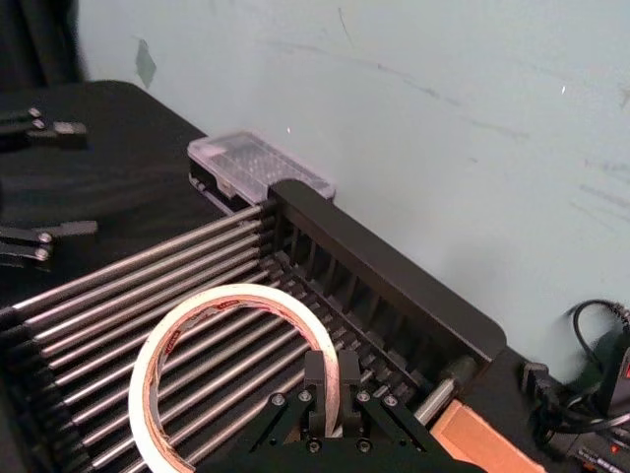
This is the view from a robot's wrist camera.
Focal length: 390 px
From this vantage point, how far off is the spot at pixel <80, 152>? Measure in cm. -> I'd estimate 49.3 centimetres.
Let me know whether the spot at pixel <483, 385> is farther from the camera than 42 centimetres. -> no
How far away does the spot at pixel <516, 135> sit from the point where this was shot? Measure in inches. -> 10.6 inches, roughly.
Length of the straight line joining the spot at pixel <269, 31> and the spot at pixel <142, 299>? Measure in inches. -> 11.7 inches
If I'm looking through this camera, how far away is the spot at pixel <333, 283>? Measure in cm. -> Maybe 32.2 centimetres.
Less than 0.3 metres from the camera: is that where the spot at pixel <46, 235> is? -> yes
